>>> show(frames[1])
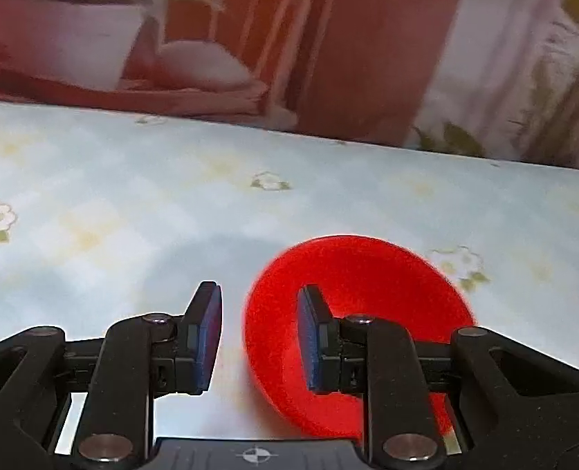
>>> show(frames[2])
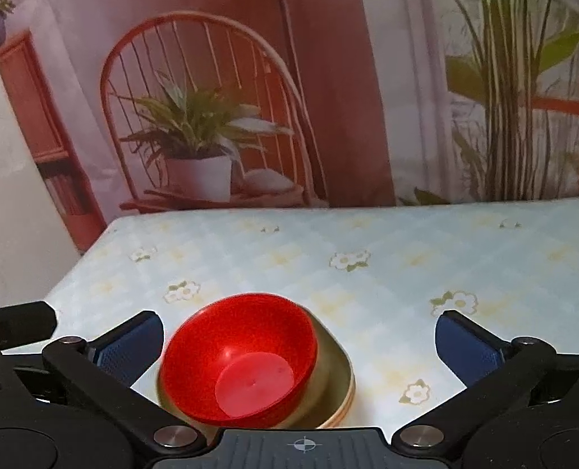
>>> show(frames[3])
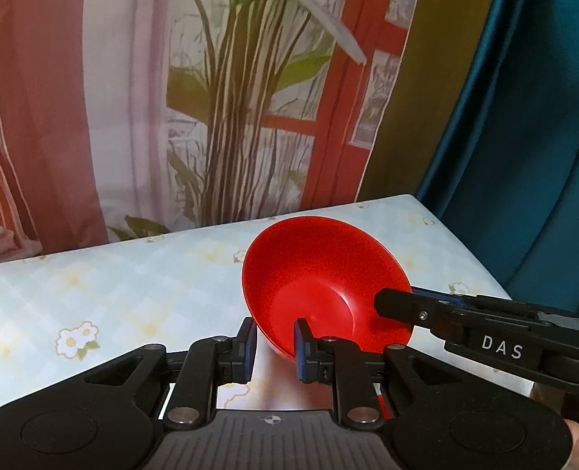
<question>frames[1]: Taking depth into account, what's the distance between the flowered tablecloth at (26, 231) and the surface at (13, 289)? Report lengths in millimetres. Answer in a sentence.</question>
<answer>They're about 41mm apart.</answer>
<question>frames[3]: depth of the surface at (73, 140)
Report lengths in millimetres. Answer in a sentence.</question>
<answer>I'd estimate 266mm.</answer>
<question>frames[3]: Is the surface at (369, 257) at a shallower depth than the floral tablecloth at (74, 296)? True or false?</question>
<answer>true</answer>
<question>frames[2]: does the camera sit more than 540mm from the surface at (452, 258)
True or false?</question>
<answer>false</answer>
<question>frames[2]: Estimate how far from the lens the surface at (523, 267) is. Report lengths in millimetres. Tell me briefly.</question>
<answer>About 384mm from the camera.</answer>
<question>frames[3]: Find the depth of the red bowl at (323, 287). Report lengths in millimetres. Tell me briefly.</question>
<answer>Close to 211mm.</answer>
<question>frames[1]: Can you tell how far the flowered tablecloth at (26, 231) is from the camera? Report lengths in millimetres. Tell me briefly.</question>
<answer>283mm, roughly.</answer>
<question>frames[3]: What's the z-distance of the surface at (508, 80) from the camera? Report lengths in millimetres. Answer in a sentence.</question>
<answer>The depth is 403mm.</answer>
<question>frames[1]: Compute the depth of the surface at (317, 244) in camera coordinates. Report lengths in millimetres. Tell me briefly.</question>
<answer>255mm or so.</answer>
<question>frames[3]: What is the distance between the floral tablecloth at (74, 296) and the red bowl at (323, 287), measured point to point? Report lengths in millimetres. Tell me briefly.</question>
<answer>Best guess: 230mm.</answer>
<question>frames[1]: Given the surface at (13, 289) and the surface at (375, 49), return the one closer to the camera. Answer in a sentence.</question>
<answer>That would be the surface at (13, 289).</answer>
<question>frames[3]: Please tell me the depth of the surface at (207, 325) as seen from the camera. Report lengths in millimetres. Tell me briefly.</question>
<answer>Roughly 250mm from the viewpoint.</answer>
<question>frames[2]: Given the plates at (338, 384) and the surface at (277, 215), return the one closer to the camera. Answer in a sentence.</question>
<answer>That would be the plates at (338, 384).</answer>
